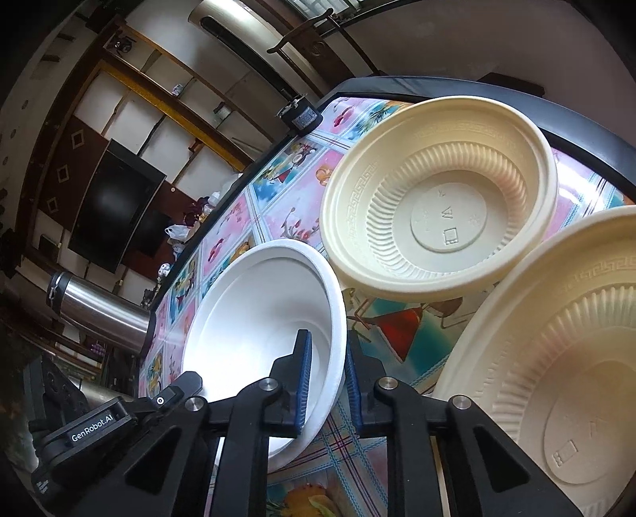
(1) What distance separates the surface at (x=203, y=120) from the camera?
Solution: 157.1 centimeters
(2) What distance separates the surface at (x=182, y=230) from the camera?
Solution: 201.7 centimeters
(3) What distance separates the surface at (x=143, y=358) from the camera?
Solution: 46.0 centimeters
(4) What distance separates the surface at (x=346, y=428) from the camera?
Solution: 12.6 centimeters
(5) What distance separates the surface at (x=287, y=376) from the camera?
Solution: 8.7 centimeters
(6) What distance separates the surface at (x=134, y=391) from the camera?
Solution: 42.6 centimeters
